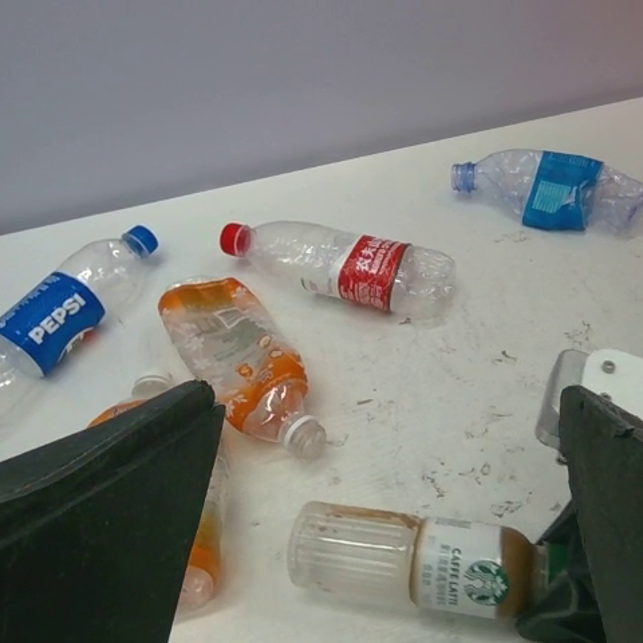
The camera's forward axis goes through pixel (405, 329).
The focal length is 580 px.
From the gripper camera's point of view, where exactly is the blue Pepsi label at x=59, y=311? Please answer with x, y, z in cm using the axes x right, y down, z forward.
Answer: [-29.7, -1.5, 49.3]
